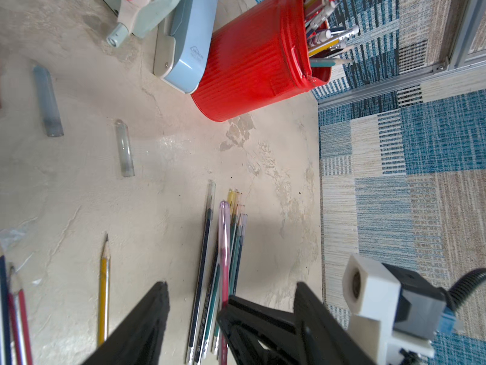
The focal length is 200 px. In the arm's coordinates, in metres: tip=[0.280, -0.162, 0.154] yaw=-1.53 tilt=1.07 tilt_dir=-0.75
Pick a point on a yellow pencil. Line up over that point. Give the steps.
Yellow pencil: at (105, 257)
Where the gripper would land: (233, 292)
Gap right in the picture ≈ -0.004 m
Gap up in the picture ≈ 0.002 m
Picture right, in the arm's axes = (cos(yaw), sin(yaw)) = (cos(-1.53), sin(-1.53)) = (0.041, -0.999)
Picture up, in the arm's axes = (-sin(yaw), cos(yaw)) = (0.999, 0.041)
Move = gap right × picture right + gap up × picture up = -0.004 × (0.041, -0.999) + 0.002 × (0.999, 0.041) = (0.002, 0.004) m
New position = tip + move = (0.280, -0.162) + (0.002, 0.004) = (0.282, -0.158) m
Distance to move = √(0.002² + 0.004²) = 0.004 m
Already lined up (within 0.02 m)? 0.004 < 0.02, so yes
